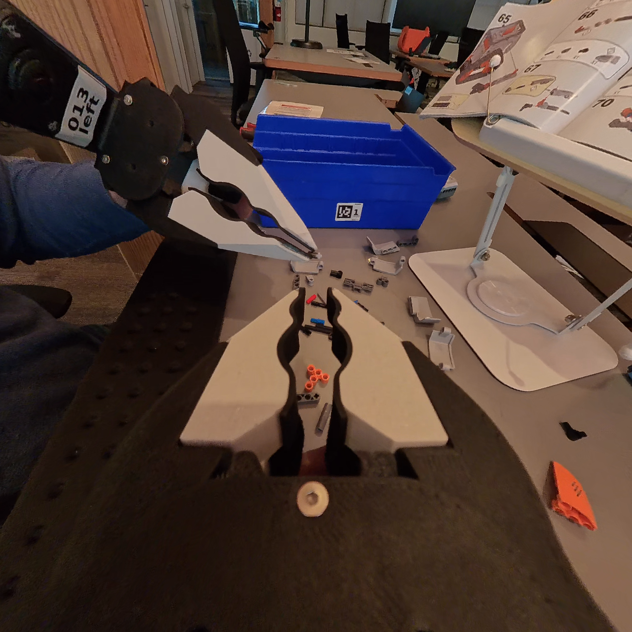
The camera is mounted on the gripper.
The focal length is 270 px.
- closer one? pixel (61, 27) / pixel (456, 363)
- Pixel (456, 363)
- Need to know the nearer one: pixel (30, 449) or pixel (289, 86).
- Pixel (30, 449)
- What's the camera depth reading for pixel (183, 15) (centimeters)?
- Around 395.3 cm
- i need the depth for pixel (394, 467)
Report lengths in centimeters.
- Around 5.8 cm
- I want to know how far pixel (456, 363) is from pixel (30, 449). Report lengths in centimeters.
- Around 37.4 cm
